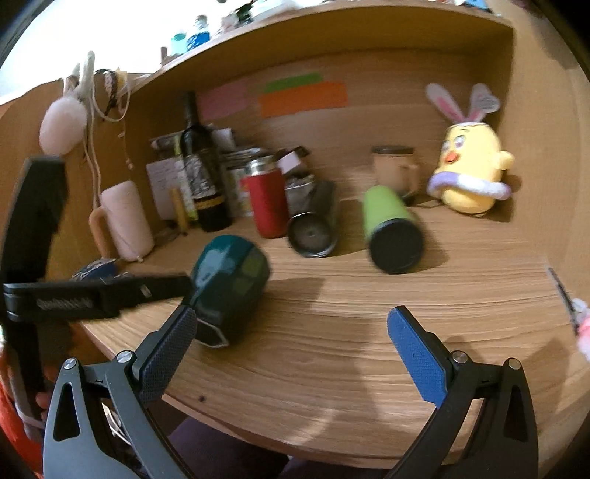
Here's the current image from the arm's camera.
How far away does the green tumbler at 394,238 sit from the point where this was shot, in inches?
8.6
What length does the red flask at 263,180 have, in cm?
13.1
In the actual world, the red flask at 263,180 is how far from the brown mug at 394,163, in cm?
24.3
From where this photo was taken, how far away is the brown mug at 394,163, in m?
0.372
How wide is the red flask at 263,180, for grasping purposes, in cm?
5.6
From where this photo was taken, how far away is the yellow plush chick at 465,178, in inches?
10.7
